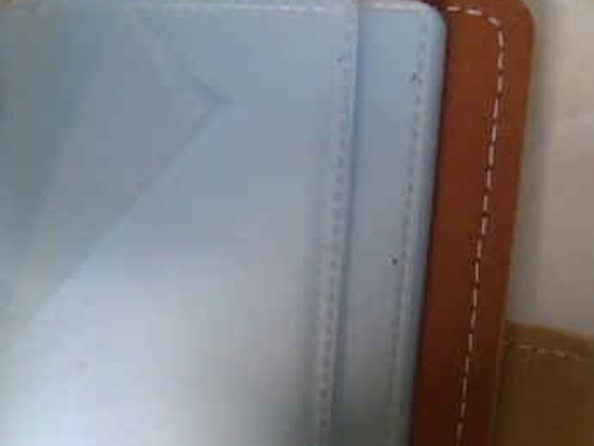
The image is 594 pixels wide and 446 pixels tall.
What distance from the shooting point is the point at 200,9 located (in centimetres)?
9.0

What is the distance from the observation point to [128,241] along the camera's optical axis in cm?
9.3

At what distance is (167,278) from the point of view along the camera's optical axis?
0.298 ft

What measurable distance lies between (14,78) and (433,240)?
0.06 meters

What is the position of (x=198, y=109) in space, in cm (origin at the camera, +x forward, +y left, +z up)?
(8.9, 1.2, 1.4)

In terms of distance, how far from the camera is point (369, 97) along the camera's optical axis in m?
0.08

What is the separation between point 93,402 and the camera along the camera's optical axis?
0.311ft

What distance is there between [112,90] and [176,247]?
22 mm

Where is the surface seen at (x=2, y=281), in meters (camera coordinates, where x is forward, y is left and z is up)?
(0.100, 0.042, -0.009)

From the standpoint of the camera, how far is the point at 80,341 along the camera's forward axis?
9.6 cm

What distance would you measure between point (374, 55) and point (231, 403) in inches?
1.87

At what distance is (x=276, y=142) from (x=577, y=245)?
0.04 m

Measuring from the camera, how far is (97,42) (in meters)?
0.09

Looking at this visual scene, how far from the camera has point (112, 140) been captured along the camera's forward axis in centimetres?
9.3

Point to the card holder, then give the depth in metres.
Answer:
(472, 223), 0.083 metres
